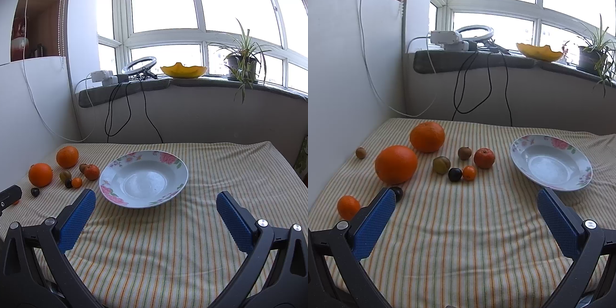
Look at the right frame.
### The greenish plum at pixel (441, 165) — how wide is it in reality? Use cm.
Approximately 3.2 cm.

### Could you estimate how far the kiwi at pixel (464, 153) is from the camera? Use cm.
Its depth is about 33.2 cm.

